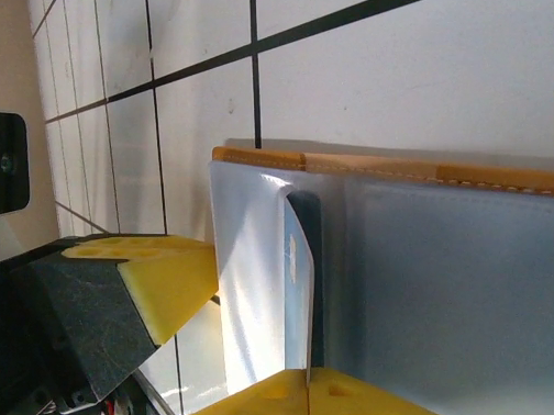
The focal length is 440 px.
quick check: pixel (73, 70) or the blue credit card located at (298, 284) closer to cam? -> The blue credit card located at (298, 284)
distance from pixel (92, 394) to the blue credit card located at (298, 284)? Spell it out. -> Eleven centimetres
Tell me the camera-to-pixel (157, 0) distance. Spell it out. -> Twenty-one centimetres
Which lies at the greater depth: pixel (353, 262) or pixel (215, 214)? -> Pixel (215, 214)
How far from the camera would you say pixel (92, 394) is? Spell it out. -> Seventeen centimetres
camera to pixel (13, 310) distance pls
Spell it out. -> Seventeen centimetres
